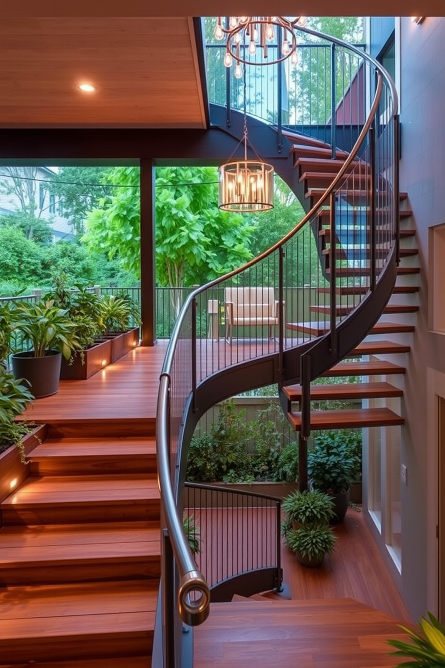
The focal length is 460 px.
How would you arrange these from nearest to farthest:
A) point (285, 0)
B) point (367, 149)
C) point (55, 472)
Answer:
point (285, 0), point (55, 472), point (367, 149)

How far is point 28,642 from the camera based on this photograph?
205 cm

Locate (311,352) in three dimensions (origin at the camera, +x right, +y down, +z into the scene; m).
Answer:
(0.74, 0.15, 3.88)

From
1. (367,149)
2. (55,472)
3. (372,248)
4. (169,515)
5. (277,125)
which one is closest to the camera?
(169,515)

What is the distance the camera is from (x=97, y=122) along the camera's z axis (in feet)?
18.9

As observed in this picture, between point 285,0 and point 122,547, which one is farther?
point 122,547

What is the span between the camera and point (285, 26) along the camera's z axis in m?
3.33

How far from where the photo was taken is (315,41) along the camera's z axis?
29.0 ft

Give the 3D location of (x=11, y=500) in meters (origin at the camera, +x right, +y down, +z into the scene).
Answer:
(-1.22, 0.96, 2.69)

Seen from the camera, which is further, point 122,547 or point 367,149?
point 367,149

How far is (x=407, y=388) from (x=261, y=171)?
8.58 ft

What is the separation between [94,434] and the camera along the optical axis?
332 cm

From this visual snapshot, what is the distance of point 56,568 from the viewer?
7.86 feet

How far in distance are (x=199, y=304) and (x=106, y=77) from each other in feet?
7.58

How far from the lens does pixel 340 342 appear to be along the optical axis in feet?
12.6

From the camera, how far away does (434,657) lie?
200cm

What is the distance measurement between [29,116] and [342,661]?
613 centimetres

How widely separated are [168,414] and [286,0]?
1.87m

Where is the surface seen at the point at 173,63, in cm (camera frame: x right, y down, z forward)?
(-43, -239, 411)

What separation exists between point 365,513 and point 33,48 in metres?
7.12

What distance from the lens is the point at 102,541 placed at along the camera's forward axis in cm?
254

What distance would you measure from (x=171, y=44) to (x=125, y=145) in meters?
2.43

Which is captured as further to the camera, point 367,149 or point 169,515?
point 367,149
